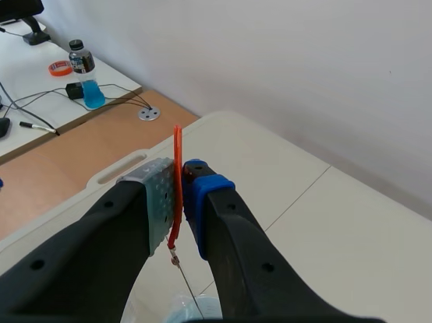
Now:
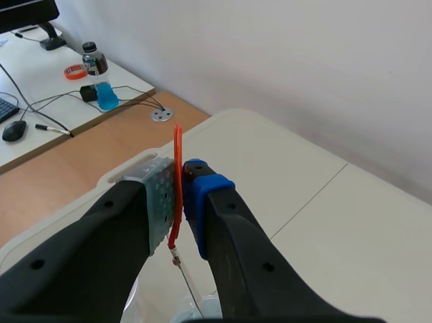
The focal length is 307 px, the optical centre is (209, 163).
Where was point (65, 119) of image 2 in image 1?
[51, 117]
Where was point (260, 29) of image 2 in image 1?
[248, 34]
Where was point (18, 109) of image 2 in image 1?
[1, 105]
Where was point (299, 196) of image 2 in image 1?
[284, 198]
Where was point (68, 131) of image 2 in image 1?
[53, 129]
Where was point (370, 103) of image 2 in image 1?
[351, 109]
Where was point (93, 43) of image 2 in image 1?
[80, 41]
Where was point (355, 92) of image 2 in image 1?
[337, 97]
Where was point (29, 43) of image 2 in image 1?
[11, 37]
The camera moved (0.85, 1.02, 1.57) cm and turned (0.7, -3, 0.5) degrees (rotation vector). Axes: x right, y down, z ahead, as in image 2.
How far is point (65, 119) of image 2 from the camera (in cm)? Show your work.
In image 1: (51, 117)
Lens distortion: small
Without the rotation = (51, 117) rotated by (-0.7, 3, -0.5) degrees = (71, 123)
Disparity in x = 71 - 65 = 6 px, too small to triangulate
Estimated depth ≈ 100.9 cm
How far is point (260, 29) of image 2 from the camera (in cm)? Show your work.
In image 1: (248, 34)
Lens distortion: small
Without the rotation = (248, 34) rotated by (-0.7, 3, -0.5) degrees = (263, 37)
Disparity in y = 37 - 29 = 8 px, too small to triangulate
Estimated depth ≈ 68.5 cm
